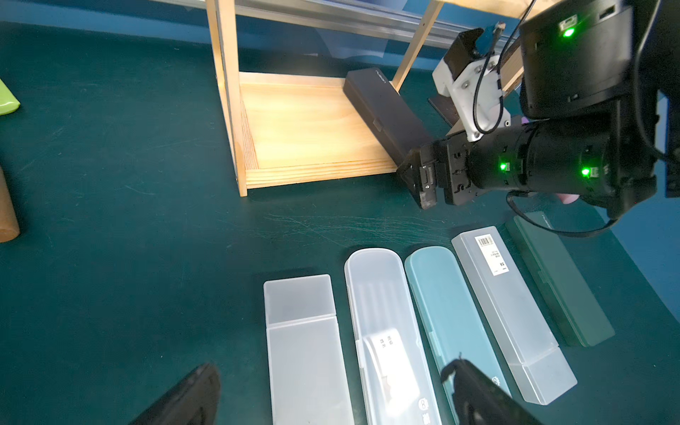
Input: what depth is the light teal case seen at [448, 316] at
In centimeters, please.
Output: Approximately 29.0 cm.
Input: What's the camera's distance to the dark green case seen at [559, 279] (centimeters)?
Output: Approximately 35.9 cm.
Input: What's nearer the camera in this picture, the surface at [473, 299] or the surface at [489, 81]?
Output: The surface at [489, 81].
Input: Estimate, in the real 3D scene, the distance from the dark green case seen at [559, 279] to the light teal case seen at [448, 316]. In centimeters, please.
Output: Approximately 21.4 cm.
Input: how far away is the surface at [350, 164] from the camera in this shot
In centimeters, please.
Output: Approximately 31.6 cm.
Input: What's the distance to the surface at [542, 375] from the camera position (centimeters)?
Output: Approximately 28.4 cm.
Input: Compared to the surface at [179, 249], how much farther from the lens is the surface at [303, 42] (centimeters)?
Output: Approximately 18.8 cm.
